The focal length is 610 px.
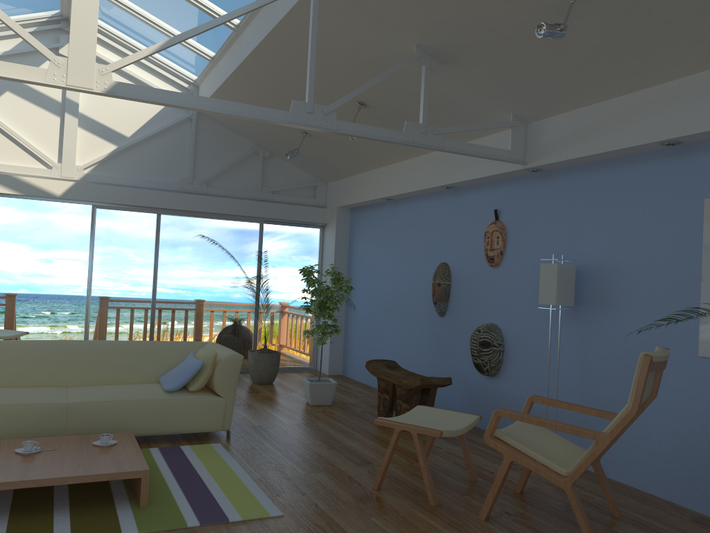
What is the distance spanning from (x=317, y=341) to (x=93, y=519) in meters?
3.18

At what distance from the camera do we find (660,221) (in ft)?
12.9

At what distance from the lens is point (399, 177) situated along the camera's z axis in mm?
6613

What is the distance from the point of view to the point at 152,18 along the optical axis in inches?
252

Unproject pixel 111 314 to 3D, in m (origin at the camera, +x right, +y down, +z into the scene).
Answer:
(-2.85, 0.56, 7.21)

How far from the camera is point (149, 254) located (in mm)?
7393

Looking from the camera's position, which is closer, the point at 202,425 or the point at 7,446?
the point at 7,446

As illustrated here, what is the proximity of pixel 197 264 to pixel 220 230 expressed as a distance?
20.3 inches

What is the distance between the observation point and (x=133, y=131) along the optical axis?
734cm

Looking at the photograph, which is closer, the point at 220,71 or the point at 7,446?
the point at 7,446

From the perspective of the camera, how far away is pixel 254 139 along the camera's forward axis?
7.83 m

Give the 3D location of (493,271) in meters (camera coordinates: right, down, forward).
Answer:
(1.22, 0.04, 5.42)

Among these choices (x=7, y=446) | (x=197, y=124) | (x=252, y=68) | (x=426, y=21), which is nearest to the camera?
(x=7, y=446)

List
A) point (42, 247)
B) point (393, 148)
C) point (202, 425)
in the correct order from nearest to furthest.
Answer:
point (202, 425) < point (393, 148) < point (42, 247)

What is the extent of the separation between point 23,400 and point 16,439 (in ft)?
1.70

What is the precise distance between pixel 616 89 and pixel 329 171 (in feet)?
14.3

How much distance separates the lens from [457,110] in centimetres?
506

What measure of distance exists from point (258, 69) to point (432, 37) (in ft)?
7.06

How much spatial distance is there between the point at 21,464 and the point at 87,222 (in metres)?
10.9

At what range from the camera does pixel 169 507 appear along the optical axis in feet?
10.6

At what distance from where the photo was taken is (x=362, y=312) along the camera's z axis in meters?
7.67

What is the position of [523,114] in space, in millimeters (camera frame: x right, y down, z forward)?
(1293, -1165, 4729)

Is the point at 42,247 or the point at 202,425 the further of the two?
the point at 42,247
